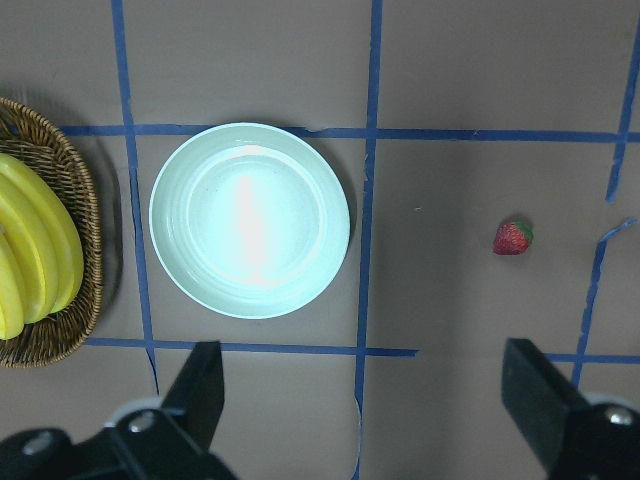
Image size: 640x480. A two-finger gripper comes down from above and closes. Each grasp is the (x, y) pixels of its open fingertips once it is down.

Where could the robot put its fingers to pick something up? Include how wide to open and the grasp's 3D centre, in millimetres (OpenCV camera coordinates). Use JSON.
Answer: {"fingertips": [[490, 214], [524, 255]], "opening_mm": 57, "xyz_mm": [179, -3, 466]}

